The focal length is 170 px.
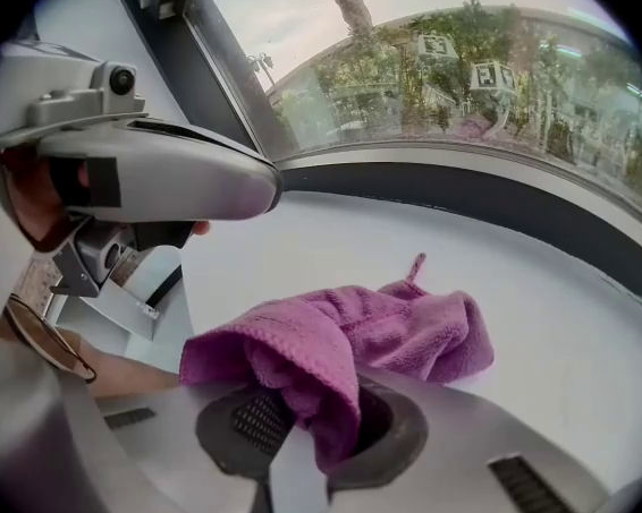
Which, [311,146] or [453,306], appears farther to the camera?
[311,146]

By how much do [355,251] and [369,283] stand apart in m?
0.044

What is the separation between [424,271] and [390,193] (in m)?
0.118

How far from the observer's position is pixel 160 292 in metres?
1.102

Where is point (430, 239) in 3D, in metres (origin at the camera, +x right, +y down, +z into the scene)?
(0.107, -0.018, 0.153)

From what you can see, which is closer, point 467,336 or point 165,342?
point 467,336

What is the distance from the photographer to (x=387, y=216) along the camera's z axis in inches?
7.85

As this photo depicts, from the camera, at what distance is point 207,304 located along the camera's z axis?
8.45 inches

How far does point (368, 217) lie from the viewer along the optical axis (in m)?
0.211

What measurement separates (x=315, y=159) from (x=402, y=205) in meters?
0.194

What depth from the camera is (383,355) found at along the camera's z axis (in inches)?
3.75

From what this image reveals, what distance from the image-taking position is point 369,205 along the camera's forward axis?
0.750 ft

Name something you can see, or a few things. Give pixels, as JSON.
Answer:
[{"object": "cloth", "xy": [340, 335]}, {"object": "rail", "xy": [498, 195]}]

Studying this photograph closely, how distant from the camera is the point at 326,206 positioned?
26.9 cm

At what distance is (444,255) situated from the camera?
0.446 feet

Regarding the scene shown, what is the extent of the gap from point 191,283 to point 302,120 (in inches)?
16.48

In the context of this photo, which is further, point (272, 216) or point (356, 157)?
point (272, 216)

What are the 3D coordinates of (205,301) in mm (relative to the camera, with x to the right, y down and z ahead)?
(-171, 64, 219)
